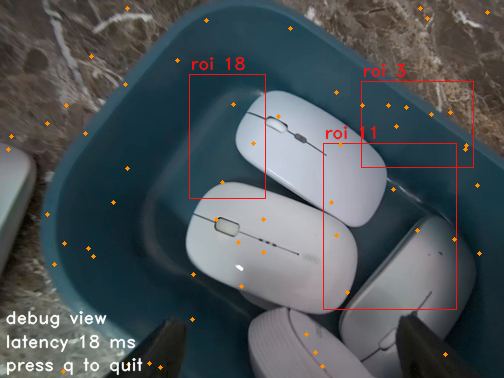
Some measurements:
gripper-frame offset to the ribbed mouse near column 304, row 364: Right 1 centimeter, down 3 centimeters, forward 1 centimeter.
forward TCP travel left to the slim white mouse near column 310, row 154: 9 centimeters.
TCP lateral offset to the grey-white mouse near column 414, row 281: Right 8 centimeters.
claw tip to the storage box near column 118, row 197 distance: 11 centimeters.
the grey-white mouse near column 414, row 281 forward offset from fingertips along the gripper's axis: 6 centimeters.
